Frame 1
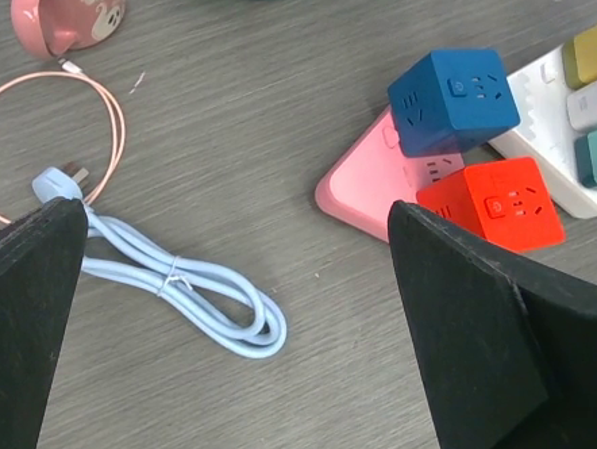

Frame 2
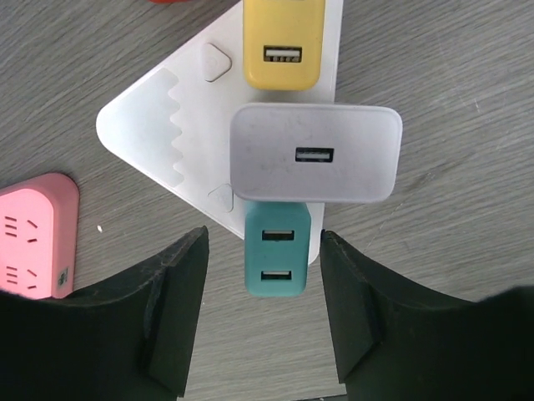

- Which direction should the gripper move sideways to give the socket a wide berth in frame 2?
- Right
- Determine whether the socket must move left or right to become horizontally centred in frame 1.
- Left
